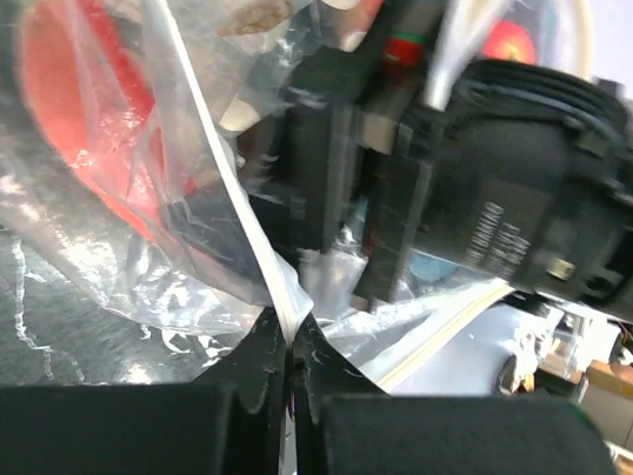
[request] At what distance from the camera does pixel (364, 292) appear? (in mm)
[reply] Roughly 157 millimeters from the viewpoint.
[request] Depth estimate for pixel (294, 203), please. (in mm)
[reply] 132 millimeters.
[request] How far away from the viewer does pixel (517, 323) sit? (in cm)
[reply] It's 88.8 centimeters away.
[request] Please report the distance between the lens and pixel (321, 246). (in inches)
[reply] It's roughly 5.4 inches from the lens.
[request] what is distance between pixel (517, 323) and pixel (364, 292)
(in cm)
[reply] Around 83.2 centimeters, point to point.
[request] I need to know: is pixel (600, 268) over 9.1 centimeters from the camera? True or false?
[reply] true
